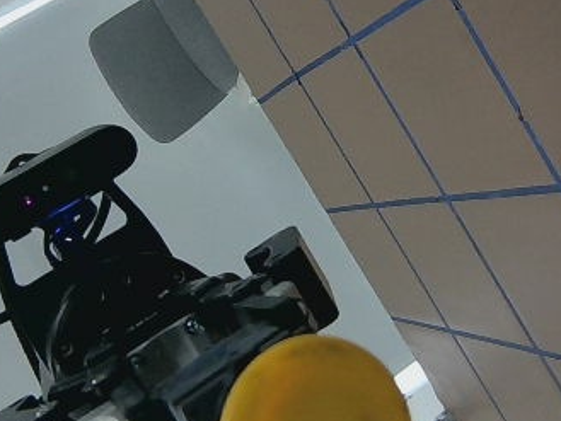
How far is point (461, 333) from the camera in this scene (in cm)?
127.9

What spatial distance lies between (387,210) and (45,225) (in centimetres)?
93.2

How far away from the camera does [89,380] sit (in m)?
0.267

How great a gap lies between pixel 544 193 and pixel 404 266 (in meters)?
0.492

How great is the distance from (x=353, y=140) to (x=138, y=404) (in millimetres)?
972

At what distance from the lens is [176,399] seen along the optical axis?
0.238m

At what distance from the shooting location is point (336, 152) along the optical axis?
1280 mm

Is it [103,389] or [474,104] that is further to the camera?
[474,104]

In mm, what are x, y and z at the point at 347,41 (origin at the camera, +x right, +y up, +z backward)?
(87, 221, -1025)

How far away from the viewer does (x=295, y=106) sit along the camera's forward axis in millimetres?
1314

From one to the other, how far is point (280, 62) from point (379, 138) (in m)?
0.247

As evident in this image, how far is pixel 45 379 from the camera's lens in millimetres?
349

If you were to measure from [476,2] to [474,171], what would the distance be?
0.806 feet

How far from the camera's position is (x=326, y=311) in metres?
0.250

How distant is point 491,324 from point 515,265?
0.640 ft

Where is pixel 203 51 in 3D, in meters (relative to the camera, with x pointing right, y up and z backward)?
(-0.214, 0.443, -2.177)

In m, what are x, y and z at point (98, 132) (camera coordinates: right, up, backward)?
(-0.081, 0.035, -0.346)

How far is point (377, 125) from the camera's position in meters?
1.091

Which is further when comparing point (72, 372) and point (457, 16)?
point (457, 16)

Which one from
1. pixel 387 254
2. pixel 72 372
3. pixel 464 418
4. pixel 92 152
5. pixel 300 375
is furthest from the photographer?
pixel 464 418

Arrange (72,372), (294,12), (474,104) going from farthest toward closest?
(294,12), (474,104), (72,372)

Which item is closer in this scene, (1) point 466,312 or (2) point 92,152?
(2) point 92,152

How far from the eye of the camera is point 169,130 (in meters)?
2.209
